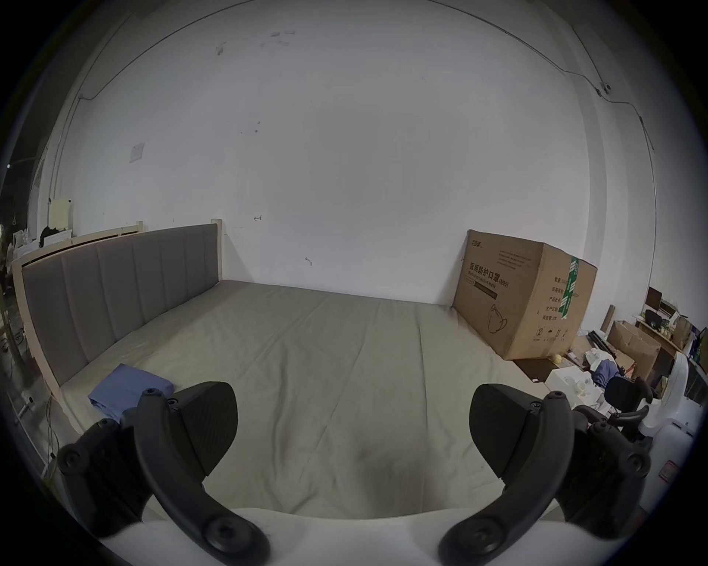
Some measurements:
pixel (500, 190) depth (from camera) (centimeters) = 105.8
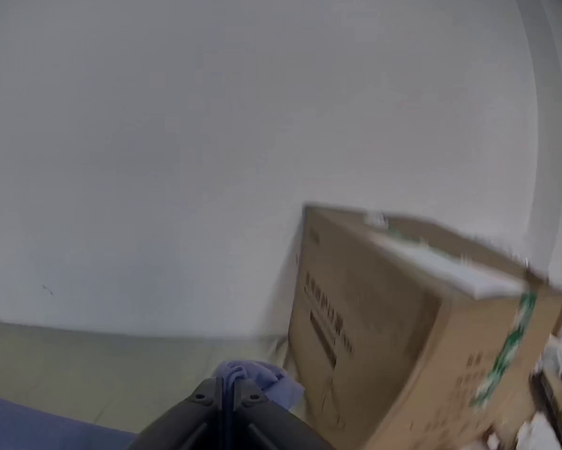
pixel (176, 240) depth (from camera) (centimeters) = 80.3
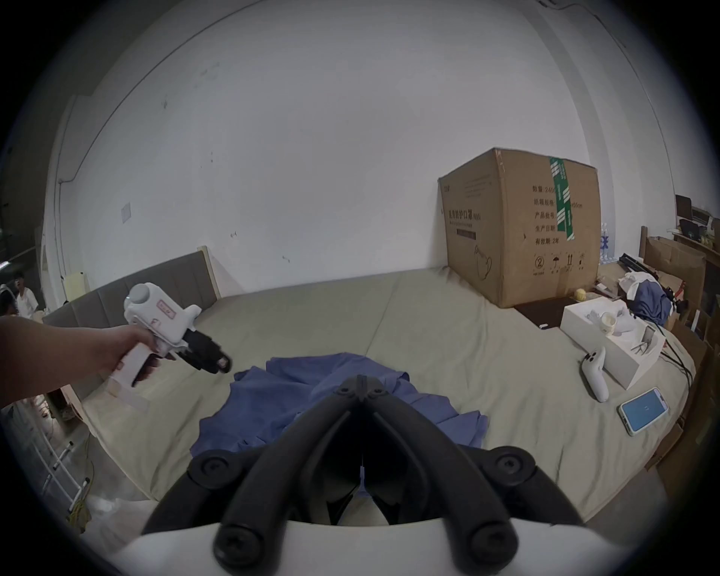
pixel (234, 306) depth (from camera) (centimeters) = 103.9
